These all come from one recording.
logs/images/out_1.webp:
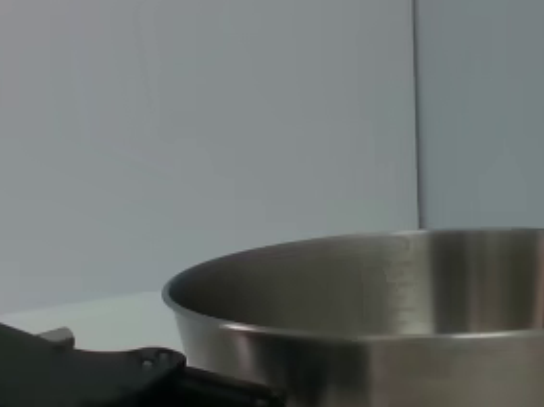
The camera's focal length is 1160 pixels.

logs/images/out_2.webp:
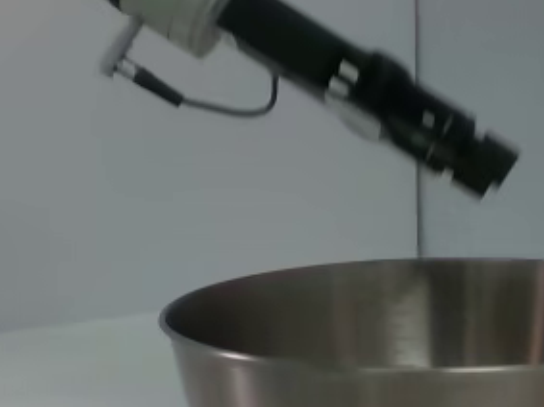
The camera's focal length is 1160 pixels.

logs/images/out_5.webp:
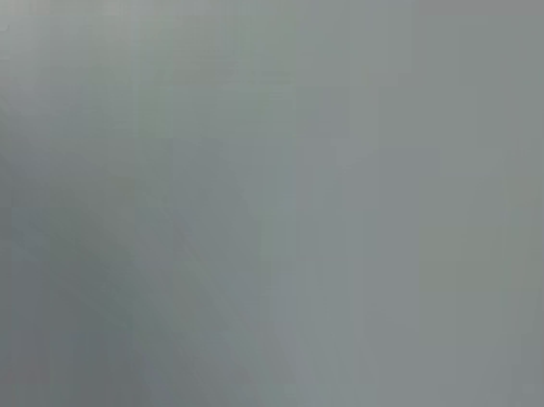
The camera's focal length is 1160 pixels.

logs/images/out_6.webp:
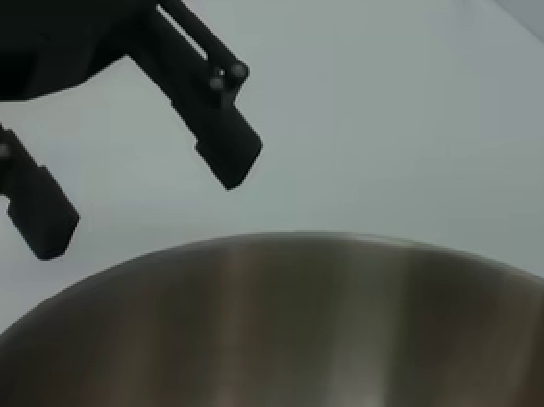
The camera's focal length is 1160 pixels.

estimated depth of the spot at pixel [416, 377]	40.4 cm
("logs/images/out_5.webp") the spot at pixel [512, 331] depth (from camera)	49.0 cm
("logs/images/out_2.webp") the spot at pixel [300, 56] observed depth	51.9 cm
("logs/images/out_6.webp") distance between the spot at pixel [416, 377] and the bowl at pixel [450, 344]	1.7 cm
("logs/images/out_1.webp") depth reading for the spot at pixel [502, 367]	36.5 cm
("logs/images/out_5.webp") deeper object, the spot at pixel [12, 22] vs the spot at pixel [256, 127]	The spot at pixel [12, 22]
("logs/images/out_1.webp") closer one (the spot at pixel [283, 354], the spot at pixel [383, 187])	The spot at pixel [283, 354]
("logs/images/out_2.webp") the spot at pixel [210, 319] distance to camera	49.7 cm
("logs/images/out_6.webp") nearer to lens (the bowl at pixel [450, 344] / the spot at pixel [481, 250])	The bowl at pixel [450, 344]
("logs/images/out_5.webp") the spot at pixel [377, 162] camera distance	53.8 cm
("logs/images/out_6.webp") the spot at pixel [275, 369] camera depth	41.0 cm
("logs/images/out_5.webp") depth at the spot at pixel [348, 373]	52.9 cm
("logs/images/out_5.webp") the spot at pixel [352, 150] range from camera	54.6 cm
